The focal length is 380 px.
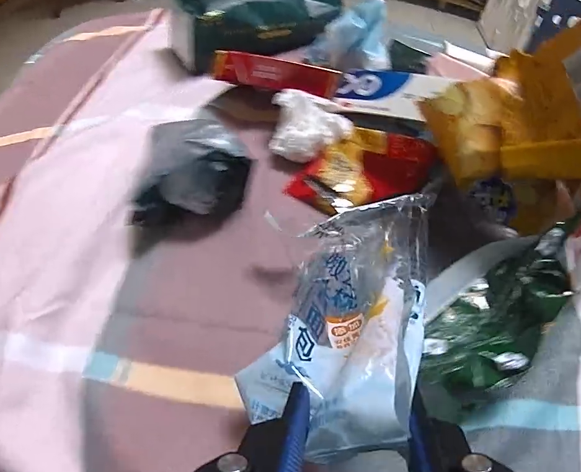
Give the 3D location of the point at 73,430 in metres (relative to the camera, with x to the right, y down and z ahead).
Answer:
(-0.113, 0.088, 0.149)

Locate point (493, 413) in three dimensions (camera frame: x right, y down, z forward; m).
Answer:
(0.101, 0.087, 0.156)

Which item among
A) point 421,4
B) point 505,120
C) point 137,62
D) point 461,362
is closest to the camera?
point 461,362

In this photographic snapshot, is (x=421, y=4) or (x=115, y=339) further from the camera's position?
(x=421, y=4)

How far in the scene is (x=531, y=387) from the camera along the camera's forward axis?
6.52 inches

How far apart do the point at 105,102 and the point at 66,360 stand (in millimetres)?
241

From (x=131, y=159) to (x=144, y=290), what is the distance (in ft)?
0.362

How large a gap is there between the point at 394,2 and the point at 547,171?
221.6cm

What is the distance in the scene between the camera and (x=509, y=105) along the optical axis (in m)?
0.169

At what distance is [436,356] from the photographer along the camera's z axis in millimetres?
145

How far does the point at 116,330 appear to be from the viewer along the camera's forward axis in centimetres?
18.3

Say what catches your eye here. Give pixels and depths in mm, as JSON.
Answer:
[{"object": "green tissue pack", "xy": [250, 12], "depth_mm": 308}, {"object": "red box", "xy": [275, 71], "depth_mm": 259}, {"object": "red wrapper", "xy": [368, 167], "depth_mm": 220}, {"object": "yellow snack bag", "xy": [548, 117], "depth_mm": 151}, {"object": "green snack bag", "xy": [492, 328], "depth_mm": 148}, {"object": "crumpled black bag", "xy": [195, 173], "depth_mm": 203}]

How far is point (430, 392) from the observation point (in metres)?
0.142

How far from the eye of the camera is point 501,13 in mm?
1455

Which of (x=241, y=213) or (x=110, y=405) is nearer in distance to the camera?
(x=110, y=405)

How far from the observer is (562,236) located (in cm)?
13.5

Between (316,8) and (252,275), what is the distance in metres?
0.285

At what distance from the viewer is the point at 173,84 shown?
323 mm
